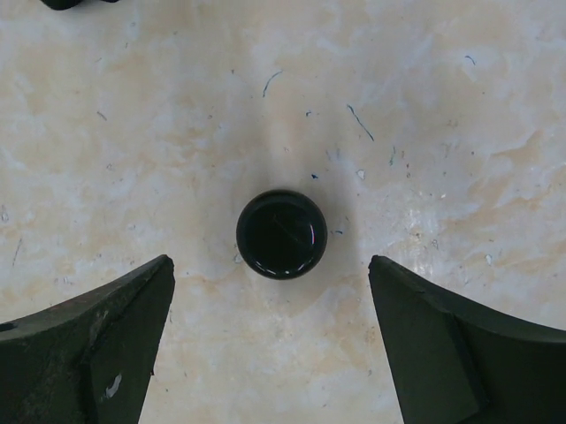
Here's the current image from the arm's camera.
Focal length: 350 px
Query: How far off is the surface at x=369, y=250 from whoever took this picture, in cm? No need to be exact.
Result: 19 cm
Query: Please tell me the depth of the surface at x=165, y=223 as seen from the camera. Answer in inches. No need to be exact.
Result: 8 in
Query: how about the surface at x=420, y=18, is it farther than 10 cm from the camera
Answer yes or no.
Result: Yes
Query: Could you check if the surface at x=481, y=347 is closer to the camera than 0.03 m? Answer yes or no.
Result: No
